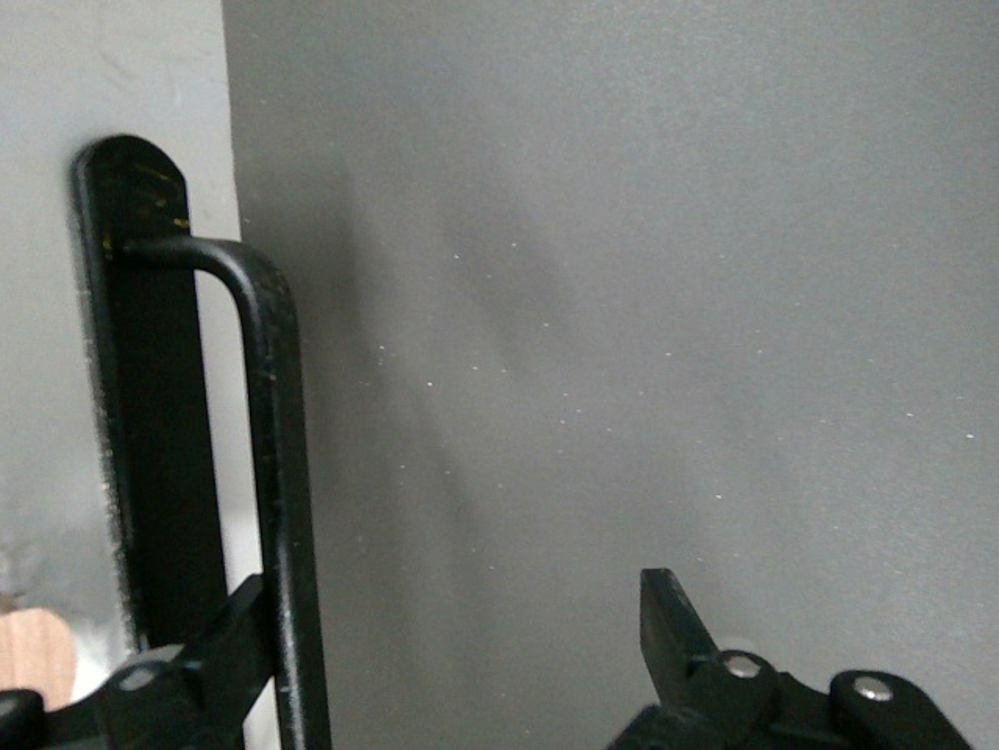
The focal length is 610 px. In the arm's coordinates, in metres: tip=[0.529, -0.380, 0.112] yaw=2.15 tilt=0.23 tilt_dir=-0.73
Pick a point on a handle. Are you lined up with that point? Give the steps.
Handle: at (273, 469)
Going straight down, the gripper lands at: (539, 477)
Gap right in the picture ≈ -0.031 m
Gap up in the picture ≈ 0.049 m
Picture right, in the arm's axes = (cos(yaw), sin(yaw)) = (cos(2.15), sin(2.15)) = (-0.547, 0.837)
Picture up, in the arm's axes = (-sin(yaw), cos(yaw)) = (-0.837, -0.547)
Move = gap right × picture right + gap up × picture up = -0.031 × (-0.547, 0.837) + 0.049 × (-0.837, -0.547) = (-0.024, -0.053) m
Goal = tip + move = (0.529, -0.380) + (-0.024, -0.053) = (0.505, -0.433) m
Length of the move = √((-0.024)² + (-0.053)²) = 0.058 m
Lined up (within 0.02 m)? 0.058 ≥ 0.02, so no
